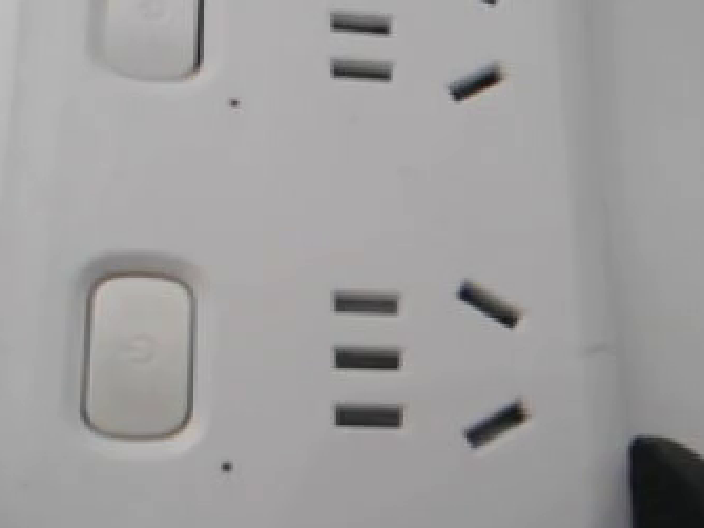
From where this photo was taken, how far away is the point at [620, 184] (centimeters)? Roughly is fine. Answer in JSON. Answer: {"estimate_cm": 16}
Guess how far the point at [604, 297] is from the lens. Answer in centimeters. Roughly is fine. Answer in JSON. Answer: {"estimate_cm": 12}
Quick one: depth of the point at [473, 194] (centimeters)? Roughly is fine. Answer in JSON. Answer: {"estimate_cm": 12}
